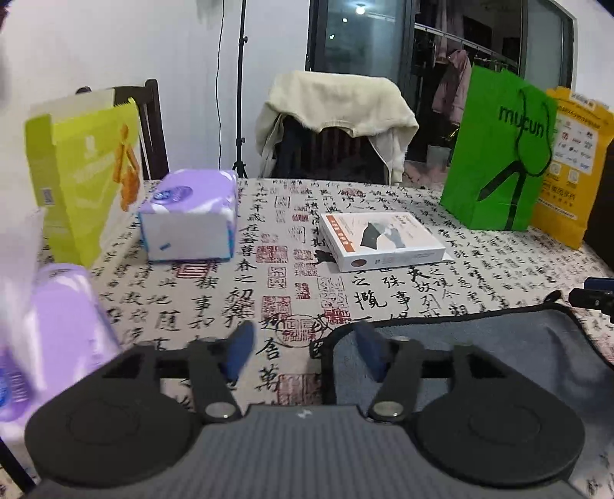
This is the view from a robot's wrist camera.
How long would a straight line from the surface at <331, 187> to the grey-blue towel at <512, 334> be? (in m)
Answer: 0.384 m
How much distance lies between the white box at <384, 240> and the surface at <175, 29>, point to point? (in m)
Answer: 1.253 m
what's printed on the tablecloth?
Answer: black Chinese characters and red seal stamps
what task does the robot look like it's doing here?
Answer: It looks like it's handling or folding the dark grey cloth on the table.
What's the z-distance of the surface at <239, 129> from the camera? (in m)
Answer: 1.431 m
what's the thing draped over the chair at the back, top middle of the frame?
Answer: It's a cream-coloured cloth or garment hanging over the chair back.
Estimate the distance from the camera to the surface at <179, 139>. (in m)
Answer: 1.083 m
